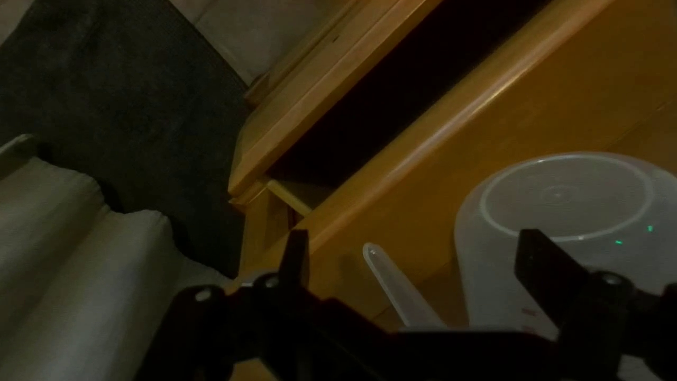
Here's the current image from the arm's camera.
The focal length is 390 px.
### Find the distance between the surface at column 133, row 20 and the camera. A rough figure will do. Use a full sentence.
The distance from the camera to the surface at column 133, row 20 is 36 in.

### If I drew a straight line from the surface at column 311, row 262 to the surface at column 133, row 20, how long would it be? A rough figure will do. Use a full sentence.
The estimated distance from the surface at column 133, row 20 to the surface at column 311, row 262 is 37 in.

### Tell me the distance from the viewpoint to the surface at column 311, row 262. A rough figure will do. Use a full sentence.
From the lens, the surface at column 311, row 262 is about 10 in away.

